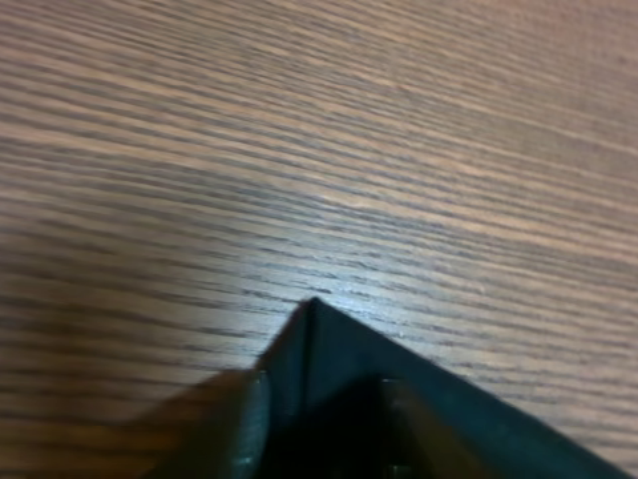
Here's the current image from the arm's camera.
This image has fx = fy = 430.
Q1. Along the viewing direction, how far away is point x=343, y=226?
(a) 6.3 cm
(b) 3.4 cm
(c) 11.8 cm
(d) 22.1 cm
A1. c

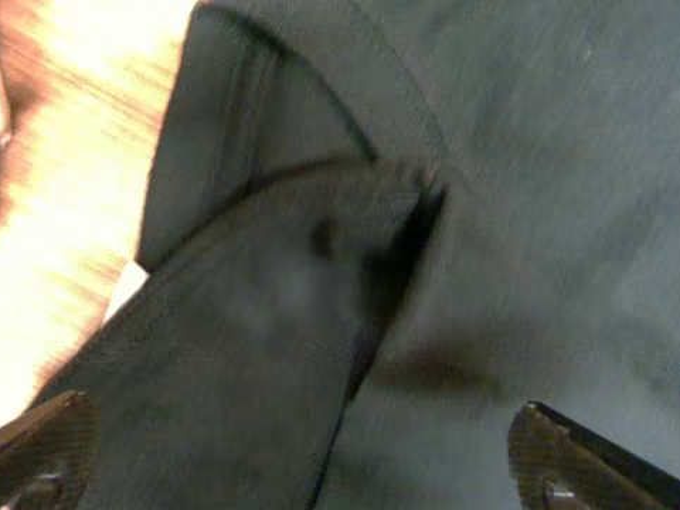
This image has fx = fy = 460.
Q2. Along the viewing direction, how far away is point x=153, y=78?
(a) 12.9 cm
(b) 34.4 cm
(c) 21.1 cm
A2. a

